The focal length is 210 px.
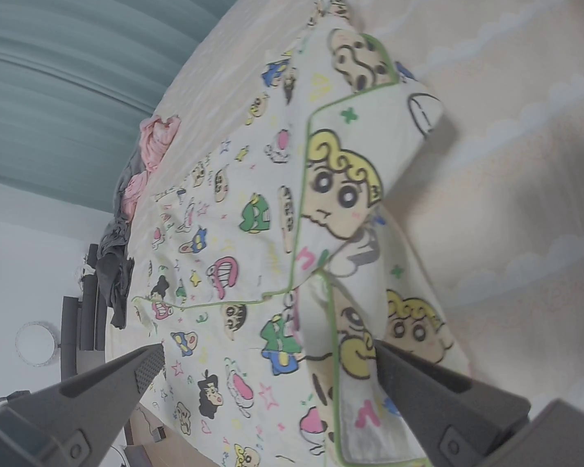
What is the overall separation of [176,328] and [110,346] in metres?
0.750

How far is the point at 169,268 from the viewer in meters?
0.313

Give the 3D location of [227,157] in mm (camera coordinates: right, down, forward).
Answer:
(-85, -103, 268)

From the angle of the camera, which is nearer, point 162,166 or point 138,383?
point 138,383

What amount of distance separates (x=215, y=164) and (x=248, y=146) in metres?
0.081

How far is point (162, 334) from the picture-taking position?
0.282m

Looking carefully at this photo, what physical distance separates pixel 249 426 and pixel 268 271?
15.3 cm

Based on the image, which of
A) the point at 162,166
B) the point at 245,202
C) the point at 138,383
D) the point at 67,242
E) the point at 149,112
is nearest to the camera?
the point at 138,383

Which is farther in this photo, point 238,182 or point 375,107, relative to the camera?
point 238,182

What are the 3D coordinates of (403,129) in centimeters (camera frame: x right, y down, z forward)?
(5.1, -4.6, 8.6)

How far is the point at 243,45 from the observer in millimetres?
350

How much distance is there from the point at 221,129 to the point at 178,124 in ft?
1.109

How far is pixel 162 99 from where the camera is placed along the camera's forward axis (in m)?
0.938

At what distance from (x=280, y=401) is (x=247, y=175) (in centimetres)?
22.0

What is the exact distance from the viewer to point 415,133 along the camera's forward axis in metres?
0.085

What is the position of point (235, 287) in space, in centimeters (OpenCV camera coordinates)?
(-5.6, 5.4, 20.3)

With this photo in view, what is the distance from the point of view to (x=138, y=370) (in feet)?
0.192

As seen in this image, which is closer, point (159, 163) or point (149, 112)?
point (159, 163)

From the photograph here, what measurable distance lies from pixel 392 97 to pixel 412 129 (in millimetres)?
18

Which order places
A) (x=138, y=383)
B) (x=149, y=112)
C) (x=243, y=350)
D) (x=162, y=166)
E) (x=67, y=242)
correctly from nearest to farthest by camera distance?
(x=138, y=383), (x=243, y=350), (x=162, y=166), (x=149, y=112), (x=67, y=242)

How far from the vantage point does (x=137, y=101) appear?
1.114m

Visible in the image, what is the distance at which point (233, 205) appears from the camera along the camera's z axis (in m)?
0.240

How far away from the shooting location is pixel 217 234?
248 millimetres
